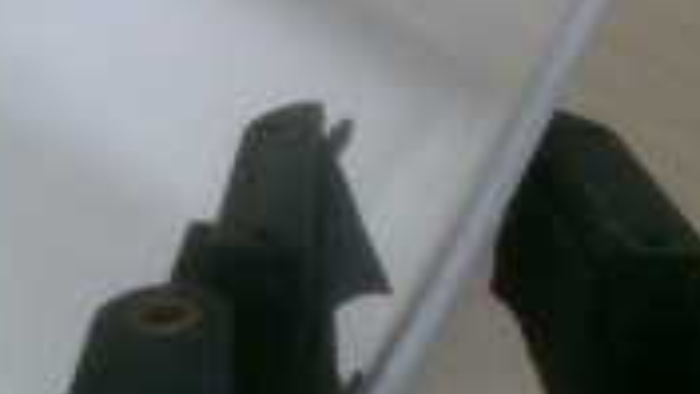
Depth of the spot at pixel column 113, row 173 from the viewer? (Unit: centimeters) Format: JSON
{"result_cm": 23.1}
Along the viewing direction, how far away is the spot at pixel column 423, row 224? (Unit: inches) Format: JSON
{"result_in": 9.1}
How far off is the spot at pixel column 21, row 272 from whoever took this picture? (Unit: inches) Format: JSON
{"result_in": 8.7}
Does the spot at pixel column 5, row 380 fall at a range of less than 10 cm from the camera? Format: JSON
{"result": false}
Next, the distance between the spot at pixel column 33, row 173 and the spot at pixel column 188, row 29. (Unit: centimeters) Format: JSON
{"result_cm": 5.9}
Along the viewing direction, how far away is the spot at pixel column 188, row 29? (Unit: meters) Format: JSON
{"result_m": 0.247}
